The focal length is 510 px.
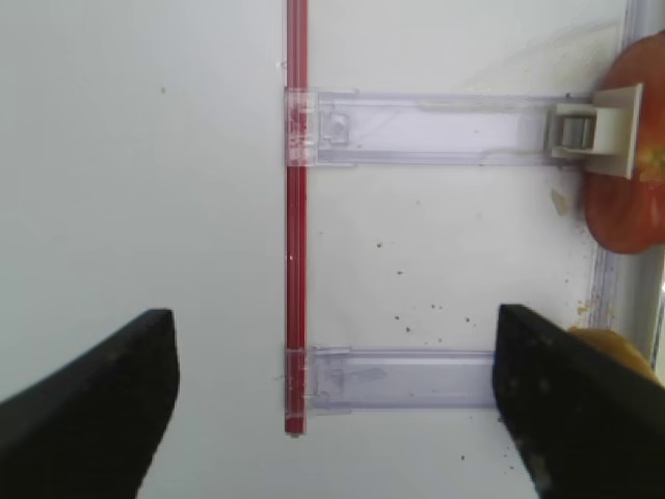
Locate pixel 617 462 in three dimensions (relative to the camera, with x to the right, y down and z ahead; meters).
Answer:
(0.041, 0.034, 0.073)

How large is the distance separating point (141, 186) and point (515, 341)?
0.691ft

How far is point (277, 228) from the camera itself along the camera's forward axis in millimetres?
268

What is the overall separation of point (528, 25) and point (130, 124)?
0.20 m

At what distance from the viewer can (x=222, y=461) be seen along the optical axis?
29.5 centimetres

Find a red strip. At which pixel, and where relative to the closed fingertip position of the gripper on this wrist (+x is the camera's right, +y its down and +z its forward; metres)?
(297, 208), offset (-0.020, -0.037, 0.145)

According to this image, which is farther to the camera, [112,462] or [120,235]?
[120,235]

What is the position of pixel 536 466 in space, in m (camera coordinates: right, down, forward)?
(0.040, 0.048, 0.101)

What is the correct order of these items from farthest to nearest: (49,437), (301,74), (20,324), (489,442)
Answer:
(489,442), (20,324), (301,74), (49,437)

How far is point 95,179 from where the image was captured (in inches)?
10.26

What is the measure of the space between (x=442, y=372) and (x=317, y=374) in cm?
7.0

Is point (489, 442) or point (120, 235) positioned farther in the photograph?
point (489, 442)

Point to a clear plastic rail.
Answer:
[415,127]

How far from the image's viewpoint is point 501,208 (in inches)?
10.59

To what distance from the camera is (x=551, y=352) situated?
3.68 inches

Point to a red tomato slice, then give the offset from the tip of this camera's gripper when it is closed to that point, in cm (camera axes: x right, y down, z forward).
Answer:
[629,197], offset (12.6, -4.0, 9.9)

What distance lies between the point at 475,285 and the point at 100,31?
0.23 meters

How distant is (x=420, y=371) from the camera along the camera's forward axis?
0.940 feet

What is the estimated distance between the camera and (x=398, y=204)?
0.27 meters

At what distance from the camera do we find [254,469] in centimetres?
29.7
